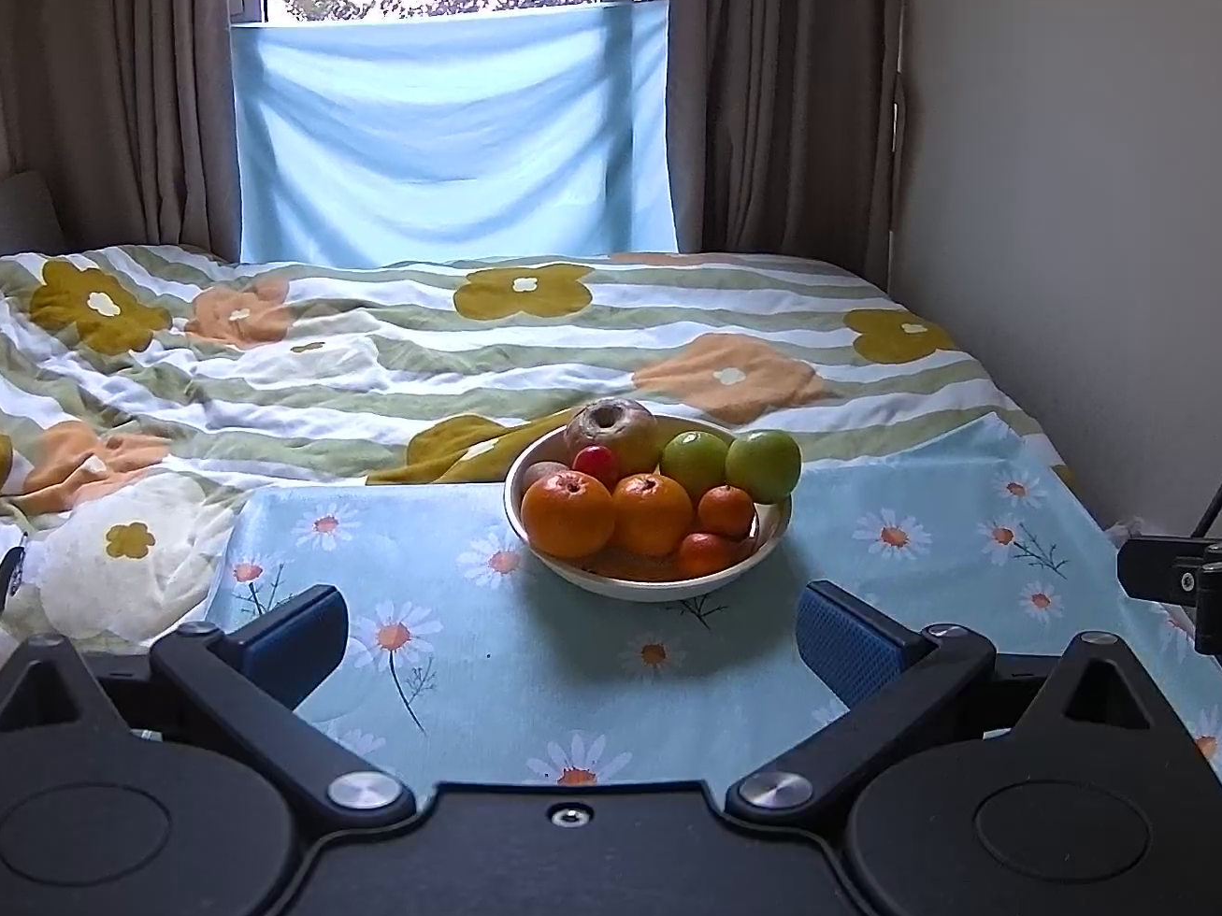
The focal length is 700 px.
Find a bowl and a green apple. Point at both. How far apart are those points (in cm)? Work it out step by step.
Bowl: pixel (770, 524), depth ≈ 45.9 cm
Green apple: pixel (760, 461), depth ≈ 44.4 cm
Gap across the image ≈ 4.6 cm
Depth gap = 45.9 - 44.4 = 1.5 cm
Total distance = √(gap across the image² + depth gap²) = √(4.6² + 1.5²) = 4.8 cm
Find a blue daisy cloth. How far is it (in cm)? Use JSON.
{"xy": [480, 667], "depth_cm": 39.0}
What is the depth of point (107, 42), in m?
1.164
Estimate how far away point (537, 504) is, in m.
0.414
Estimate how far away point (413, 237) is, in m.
1.698
